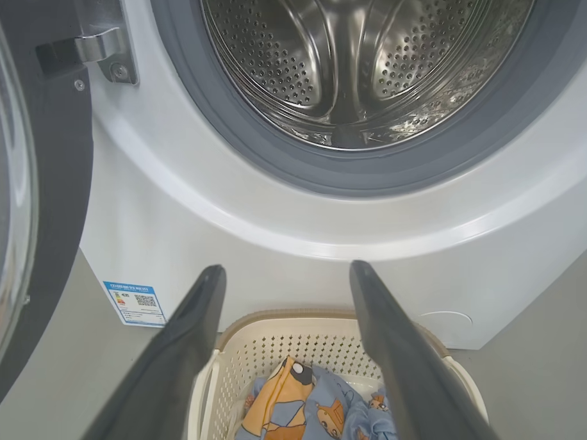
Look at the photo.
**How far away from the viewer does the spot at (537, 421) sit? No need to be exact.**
18 inches

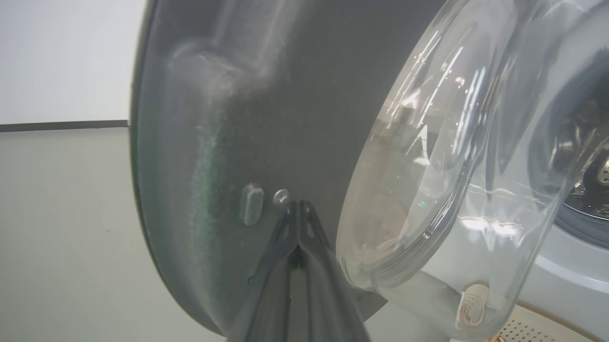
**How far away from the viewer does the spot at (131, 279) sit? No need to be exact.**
17 inches

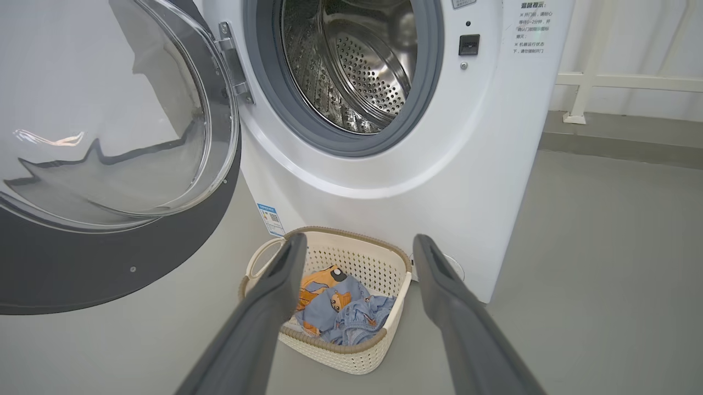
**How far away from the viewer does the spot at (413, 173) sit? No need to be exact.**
17 inches

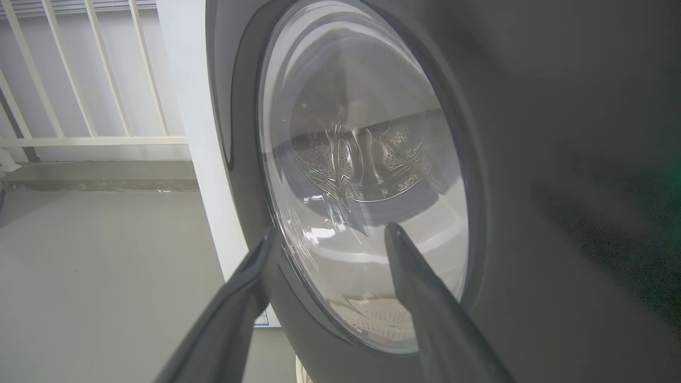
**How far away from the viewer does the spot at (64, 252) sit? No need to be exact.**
31 inches

